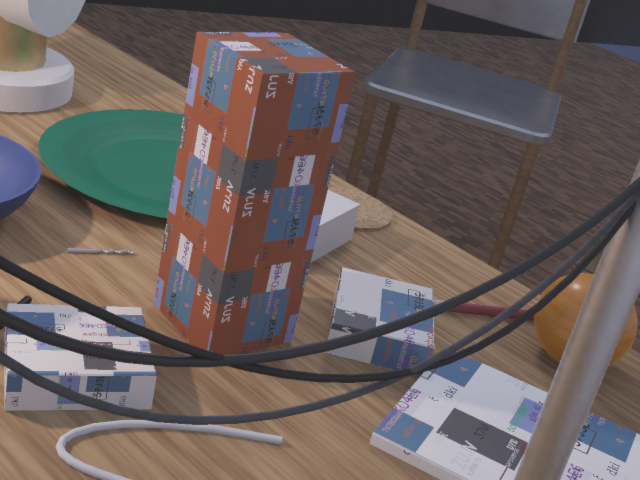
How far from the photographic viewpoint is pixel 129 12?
3.928 meters

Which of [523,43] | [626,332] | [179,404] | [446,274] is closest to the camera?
[179,404]

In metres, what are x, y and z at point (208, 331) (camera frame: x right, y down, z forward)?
(-0.075, 0.061, 0.642)

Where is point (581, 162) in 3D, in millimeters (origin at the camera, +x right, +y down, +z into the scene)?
(943, -279, 3460)

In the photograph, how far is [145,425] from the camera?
22.56 inches

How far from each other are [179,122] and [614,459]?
0.562 m

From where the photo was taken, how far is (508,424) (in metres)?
0.644

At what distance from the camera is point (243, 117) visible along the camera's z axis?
579 millimetres

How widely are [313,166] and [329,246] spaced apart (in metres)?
0.215

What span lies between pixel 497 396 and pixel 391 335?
0.279 feet

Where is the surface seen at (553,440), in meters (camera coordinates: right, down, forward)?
(0.112, 0.096, 0.461)

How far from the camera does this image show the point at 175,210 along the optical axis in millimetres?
656

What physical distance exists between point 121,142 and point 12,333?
382 millimetres

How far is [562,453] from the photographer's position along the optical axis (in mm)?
464

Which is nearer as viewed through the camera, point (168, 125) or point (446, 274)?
point (446, 274)

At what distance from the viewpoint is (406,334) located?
0.685 m

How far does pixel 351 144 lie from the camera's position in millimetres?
3120

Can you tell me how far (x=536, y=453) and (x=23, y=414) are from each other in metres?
0.295

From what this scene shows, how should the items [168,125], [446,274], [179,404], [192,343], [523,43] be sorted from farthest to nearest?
[523,43], [168,125], [446,274], [192,343], [179,404]

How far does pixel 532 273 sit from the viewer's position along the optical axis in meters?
2.549

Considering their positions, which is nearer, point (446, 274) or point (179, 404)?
point (179, 404)

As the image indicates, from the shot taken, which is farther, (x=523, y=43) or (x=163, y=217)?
(x=523, y=43)

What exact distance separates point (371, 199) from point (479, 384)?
0.306 metres
